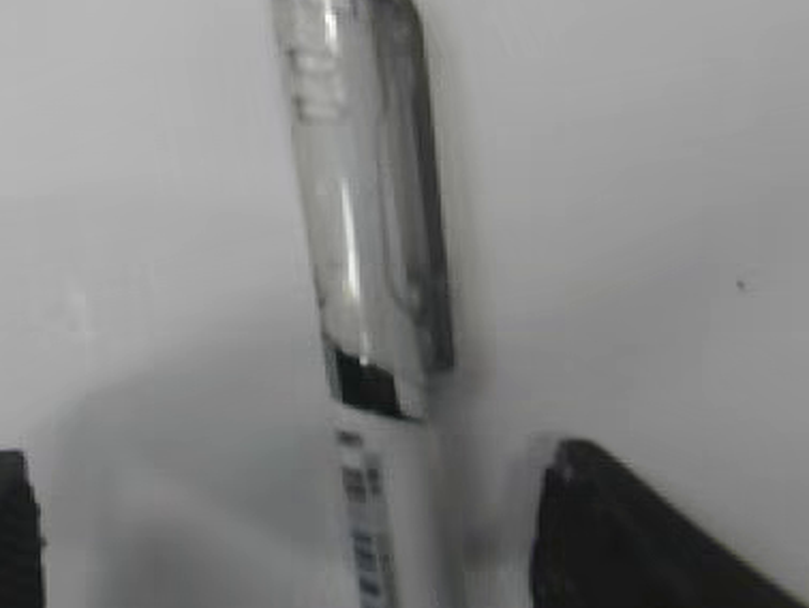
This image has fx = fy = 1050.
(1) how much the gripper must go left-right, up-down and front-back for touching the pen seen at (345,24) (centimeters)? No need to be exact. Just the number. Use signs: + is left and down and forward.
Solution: [-1, -5, 1]
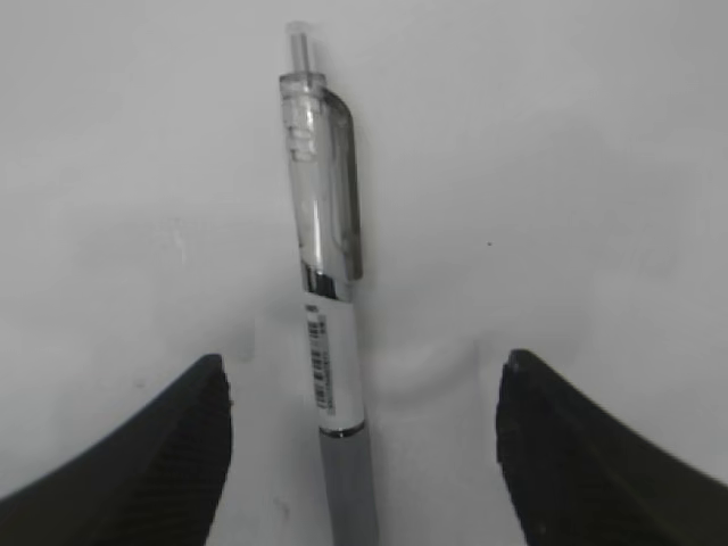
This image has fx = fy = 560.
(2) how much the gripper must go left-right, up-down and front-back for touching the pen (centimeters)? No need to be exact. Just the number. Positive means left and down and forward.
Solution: [1, -5, 3]
